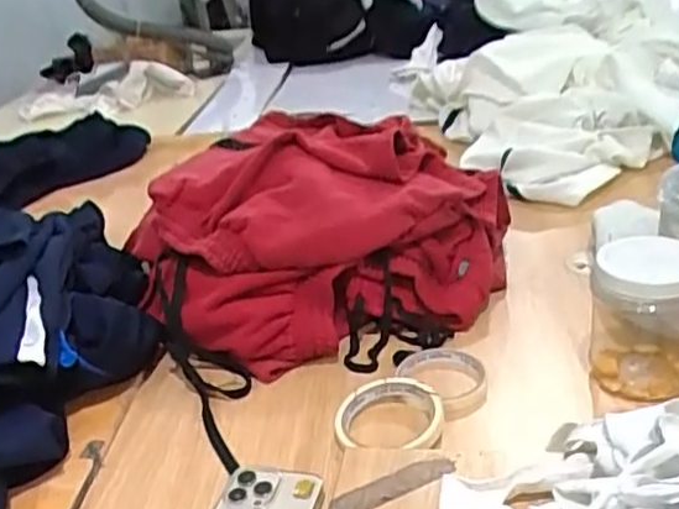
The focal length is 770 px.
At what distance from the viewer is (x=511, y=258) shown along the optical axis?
992 mm

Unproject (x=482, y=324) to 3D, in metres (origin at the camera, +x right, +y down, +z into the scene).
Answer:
(0.152, 0.074, 0.803)

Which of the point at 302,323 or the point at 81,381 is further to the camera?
the point at 302,323

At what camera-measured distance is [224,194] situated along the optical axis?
0.835m

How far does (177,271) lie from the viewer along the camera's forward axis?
2.673 ft

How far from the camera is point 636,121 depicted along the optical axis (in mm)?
1167

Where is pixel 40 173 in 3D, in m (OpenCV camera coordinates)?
(-0.485, -0.130, 1.276)

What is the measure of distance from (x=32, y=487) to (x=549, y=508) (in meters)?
0.420

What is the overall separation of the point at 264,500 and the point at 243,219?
0.990ft

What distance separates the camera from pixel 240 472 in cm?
62.8

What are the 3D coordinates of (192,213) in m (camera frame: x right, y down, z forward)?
(-0.159, -0.045, 0.843)

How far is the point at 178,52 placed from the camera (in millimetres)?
1788

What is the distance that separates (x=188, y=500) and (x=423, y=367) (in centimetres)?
25.8

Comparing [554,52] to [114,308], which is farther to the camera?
[554,52]

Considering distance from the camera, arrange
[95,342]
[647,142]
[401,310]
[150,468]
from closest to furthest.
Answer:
[150,468] → [95,342] → [401,310] → [647,142]

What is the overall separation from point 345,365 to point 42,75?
153.7cm

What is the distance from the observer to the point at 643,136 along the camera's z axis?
1152mm

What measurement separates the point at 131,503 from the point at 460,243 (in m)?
0.425

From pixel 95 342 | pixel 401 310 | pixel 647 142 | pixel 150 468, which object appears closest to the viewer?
pixel 150 468

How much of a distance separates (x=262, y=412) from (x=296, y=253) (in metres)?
0.161

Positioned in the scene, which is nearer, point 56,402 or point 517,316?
point 56,402

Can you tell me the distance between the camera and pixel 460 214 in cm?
83.4

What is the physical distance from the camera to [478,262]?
2.705 feet
